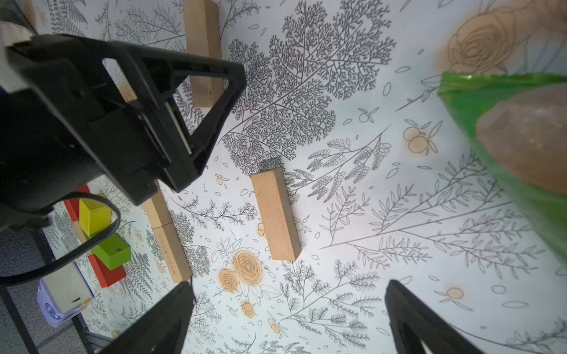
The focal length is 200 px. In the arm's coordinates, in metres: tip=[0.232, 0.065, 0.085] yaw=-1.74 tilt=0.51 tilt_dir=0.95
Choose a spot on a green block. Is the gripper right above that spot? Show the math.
Green block: at (111, 251)
Spot straight below the gripper: (329, 222)
Gap right in the image ≈ -0.342 m
Gap up in the image ≈ -0.113 m
Image right, in the arm's axes = (cos(yaw), sin(yaw)) = (cos(-1.74), sin(-1.74)) = (-0.168, -0.986)
Image up, in the arm's axes = (-sin(yaw), cos(yaw)) = (0.986, -0.168)
Move = gap right * image right + gap up * image up = -0.342 * (-0.168, -0.986) + (-0.113) * (0.986, -0.168) = (-0.054, 0.356) m
Target = tip + move = (0.232, 0.065) + (-0.054, 0.356) = (0.178, 0.421) m
Distance to move = sqrt((-0.054)^2 + 0.356^2) = 0.360 m
Lined up (within 0.02 m)? 0.360 >= 0.02, so no
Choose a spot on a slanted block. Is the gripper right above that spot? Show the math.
Slanted block: at (95, 214)
Spot straight below the gripper: (329, 222)
Gap right in the image ≈ -0.369 m
Gap up in the image ≈ -0.059 m (measured in the arm's xy plane; from this camera angle, the point appears above the landing spot)
Image right, in the arm's axes = (cos(yaw), sin(yaw)) = (cos(-1.74), sin(-1.74)) = (-0.168, -0.986)
Image up, in the arm's axes = (-sin(yaw), cos(yaw)) = (0.986, -0.168)
Move = gap right * image right + gap up * image up = -0.369 * (-0.168, -0.986) + (-0.059) * (0.986, -0.168) = (0.004, 0.374) m
Target = tip + move = (0.232, 0.065) + (0.004, 0.374) = (0.236, 0.439) m
Distance to move = sqrt(0.004^2 + 0.374^2) = 0.374 m
Lined up (within 0.02 m)? 0.374 >= 0.02, so no
